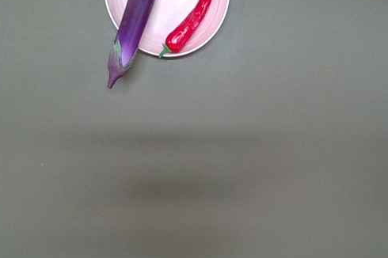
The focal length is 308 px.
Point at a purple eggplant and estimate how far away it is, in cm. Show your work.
Position in the image: (134, 15)
Endpoints: (121, 21), (144, 28)
Apparent span = sqrt((144 - 121)^2 + (28 - 21)^2) = 24 px
Real span ≈ 3.6 cm
Distance from the camera = focal length * real span / apparent span = 308 * 3.6 / 24 = 46.2 cm
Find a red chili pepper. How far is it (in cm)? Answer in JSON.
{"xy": [194, 15], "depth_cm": 48.8}
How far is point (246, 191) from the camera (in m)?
0.594
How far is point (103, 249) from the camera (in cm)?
61.5
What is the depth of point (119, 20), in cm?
49.3
